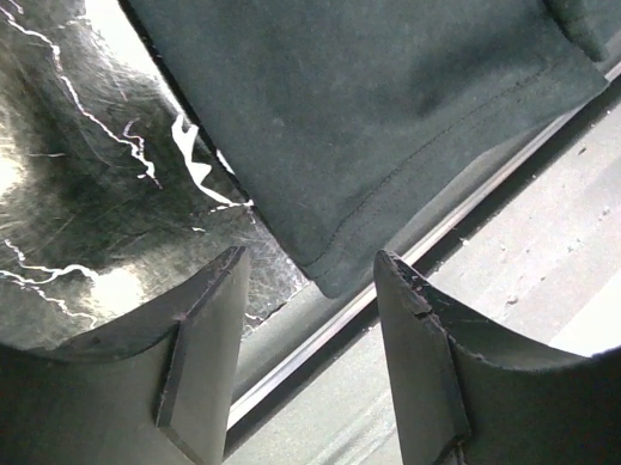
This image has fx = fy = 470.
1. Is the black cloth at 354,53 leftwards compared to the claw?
No.
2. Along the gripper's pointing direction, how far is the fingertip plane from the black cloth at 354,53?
About 64 millimeters.
